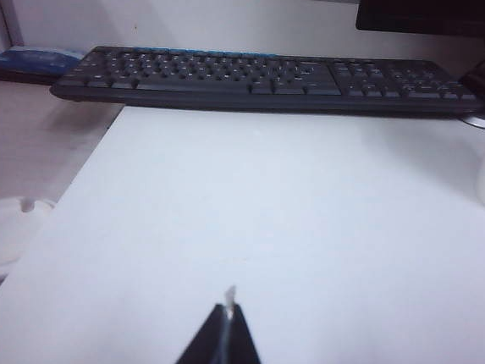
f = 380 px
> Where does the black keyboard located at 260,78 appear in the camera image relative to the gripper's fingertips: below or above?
In the camera image, the black keyboard located at 260,78 is above the gripper's fingertips.
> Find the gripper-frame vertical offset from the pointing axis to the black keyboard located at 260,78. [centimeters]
In the gripper's frame, the vertical correction needed to align with the black keyboard located at 260,78 is 4.1 centimeters down.
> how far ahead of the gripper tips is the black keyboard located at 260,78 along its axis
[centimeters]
The remaining forward travel before the fingers are even with the black keyboard located at 260,78 is 34.3 centimeters.
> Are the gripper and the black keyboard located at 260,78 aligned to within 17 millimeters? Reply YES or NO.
NO
